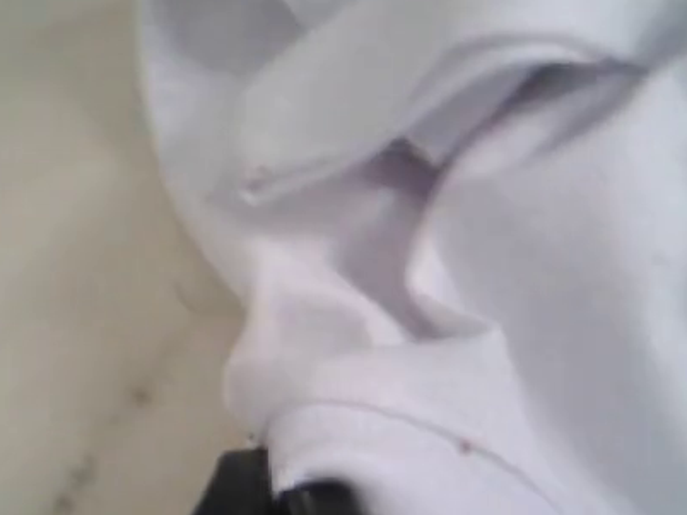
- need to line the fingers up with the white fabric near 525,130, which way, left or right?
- right
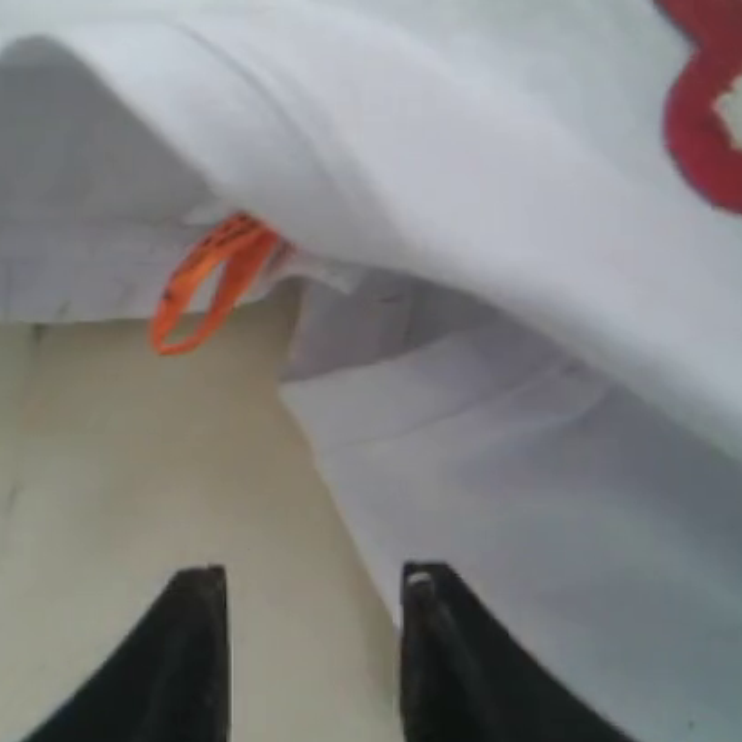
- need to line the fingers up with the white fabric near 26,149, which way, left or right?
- left
